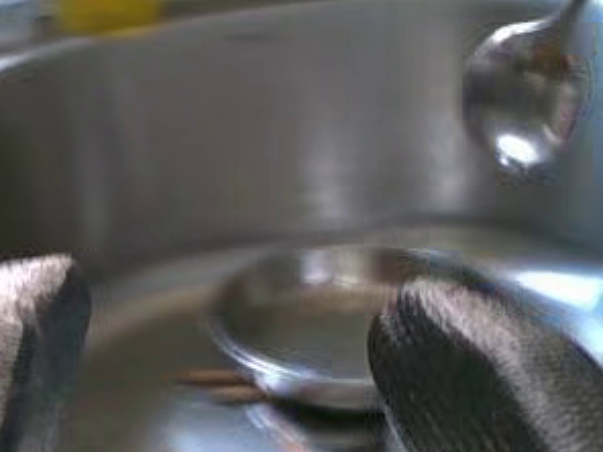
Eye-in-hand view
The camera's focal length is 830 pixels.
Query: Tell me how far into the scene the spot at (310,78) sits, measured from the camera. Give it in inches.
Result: 23.0
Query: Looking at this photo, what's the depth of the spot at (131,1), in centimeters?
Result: 53.5
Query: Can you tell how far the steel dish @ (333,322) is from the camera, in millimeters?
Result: 564
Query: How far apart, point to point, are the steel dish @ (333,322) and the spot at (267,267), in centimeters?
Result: 6.4
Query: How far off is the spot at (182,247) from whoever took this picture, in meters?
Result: 0.603
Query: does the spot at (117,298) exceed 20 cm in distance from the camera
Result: Yes
